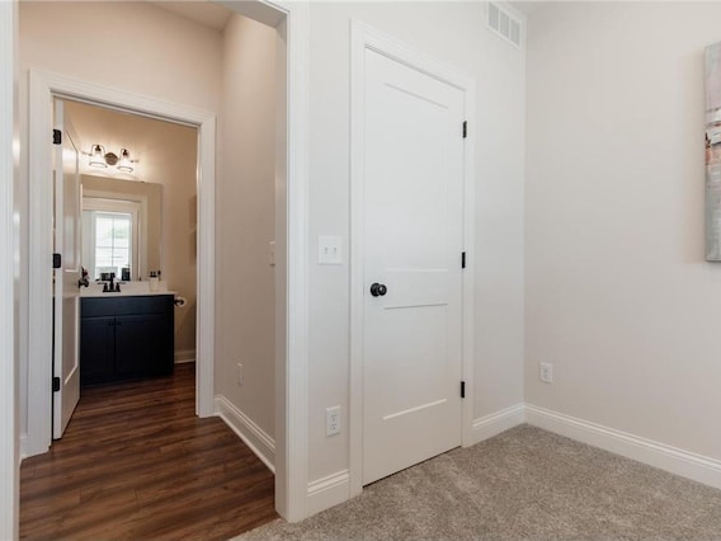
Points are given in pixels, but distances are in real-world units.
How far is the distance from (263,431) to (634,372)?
6.96 feet

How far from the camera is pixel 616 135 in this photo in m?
2.21

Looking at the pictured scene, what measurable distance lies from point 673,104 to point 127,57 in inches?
127

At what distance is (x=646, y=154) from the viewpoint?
2098 mm

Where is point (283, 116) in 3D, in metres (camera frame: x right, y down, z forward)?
(-0.32, -0.65, 1.54)

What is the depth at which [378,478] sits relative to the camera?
183cm

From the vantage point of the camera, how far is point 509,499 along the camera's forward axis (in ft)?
5.54

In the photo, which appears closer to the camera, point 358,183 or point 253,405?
point 358,183

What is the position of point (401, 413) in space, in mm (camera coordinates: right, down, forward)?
(210, 738, 1929)

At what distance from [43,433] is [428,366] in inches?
87.2

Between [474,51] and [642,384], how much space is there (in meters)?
2.15

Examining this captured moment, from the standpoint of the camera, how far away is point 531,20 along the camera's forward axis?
259cm

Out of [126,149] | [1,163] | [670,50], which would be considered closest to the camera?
[1,163]

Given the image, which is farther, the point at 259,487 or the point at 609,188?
the point at 609,188

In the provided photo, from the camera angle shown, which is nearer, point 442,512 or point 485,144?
point 442,512

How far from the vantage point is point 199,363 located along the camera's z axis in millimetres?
2659

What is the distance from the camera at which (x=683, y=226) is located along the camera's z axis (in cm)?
197

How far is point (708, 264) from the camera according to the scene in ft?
6.24

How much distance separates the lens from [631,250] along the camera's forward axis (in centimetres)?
215

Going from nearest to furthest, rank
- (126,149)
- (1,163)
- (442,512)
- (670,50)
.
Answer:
(1,163)
(442,512)
(670,50)
(126,149)

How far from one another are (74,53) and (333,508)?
2.90 metres

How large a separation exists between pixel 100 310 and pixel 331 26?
315 cm

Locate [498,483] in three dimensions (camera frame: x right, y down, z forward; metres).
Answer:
(0.66, 1.03, 1.82)
